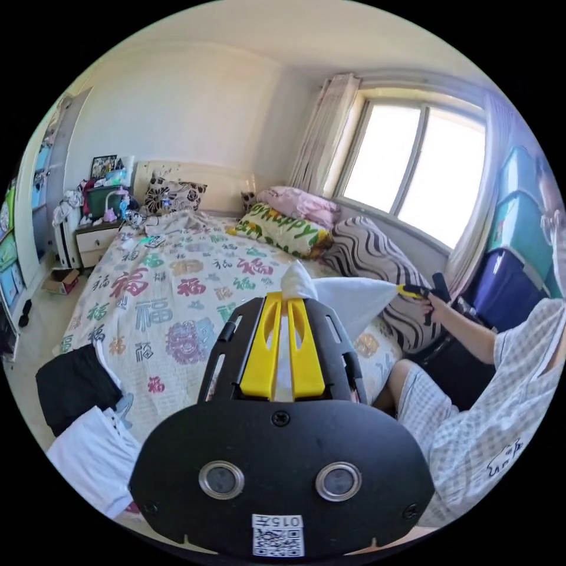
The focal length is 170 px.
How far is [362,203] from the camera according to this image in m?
1.561

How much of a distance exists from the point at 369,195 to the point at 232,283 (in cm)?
171.2

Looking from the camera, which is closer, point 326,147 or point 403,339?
point 403,339

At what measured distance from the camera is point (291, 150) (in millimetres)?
1897

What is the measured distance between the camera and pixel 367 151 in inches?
52.63

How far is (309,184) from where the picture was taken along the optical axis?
1.715m

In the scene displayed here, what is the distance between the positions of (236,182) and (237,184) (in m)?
0.033

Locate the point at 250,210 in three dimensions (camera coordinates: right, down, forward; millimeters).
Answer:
(-384, -868, 1704)

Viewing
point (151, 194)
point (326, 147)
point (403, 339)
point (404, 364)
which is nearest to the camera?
point (404, 364)

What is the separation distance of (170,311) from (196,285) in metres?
0.198

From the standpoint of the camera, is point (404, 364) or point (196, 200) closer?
point (404, 364)

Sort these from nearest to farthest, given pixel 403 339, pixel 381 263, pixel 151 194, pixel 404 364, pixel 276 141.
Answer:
pixel 404 364 → pixel 403 339 → pixel 381 263 → pixel 151 194 → pixel 276 141

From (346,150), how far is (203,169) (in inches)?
66.30

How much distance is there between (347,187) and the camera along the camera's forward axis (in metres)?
1.689

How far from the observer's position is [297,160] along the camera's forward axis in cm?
170.2

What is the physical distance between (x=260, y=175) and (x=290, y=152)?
23.52 inches

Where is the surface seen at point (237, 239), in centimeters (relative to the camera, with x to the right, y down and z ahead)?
(-39.6, -40.9, 131.4)

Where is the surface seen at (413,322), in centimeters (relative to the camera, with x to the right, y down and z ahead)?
(66.6, 17.7, 69.1)

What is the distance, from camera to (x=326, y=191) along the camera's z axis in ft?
5.623

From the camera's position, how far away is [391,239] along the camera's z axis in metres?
1.209

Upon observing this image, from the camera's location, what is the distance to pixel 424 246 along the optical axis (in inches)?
40.08

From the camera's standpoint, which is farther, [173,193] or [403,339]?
[173,193]

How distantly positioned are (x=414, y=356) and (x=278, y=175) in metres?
2.556
